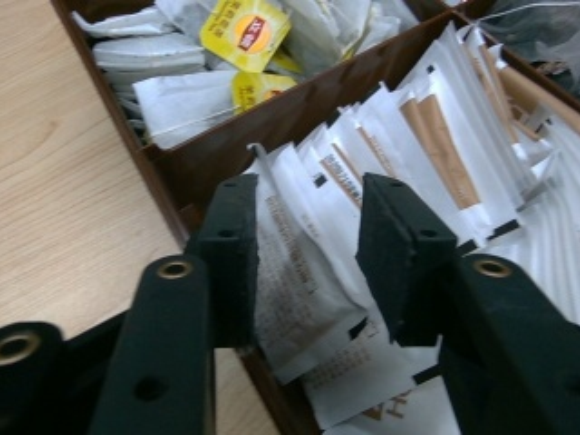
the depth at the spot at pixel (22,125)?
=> 20.1 cm
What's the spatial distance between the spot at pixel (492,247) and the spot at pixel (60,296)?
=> 16.0 cm
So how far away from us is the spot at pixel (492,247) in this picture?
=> 11.3 cm
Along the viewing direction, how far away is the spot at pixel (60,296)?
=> 15.8 cm
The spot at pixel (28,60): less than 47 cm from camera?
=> Yes
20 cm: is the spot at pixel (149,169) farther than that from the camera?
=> No
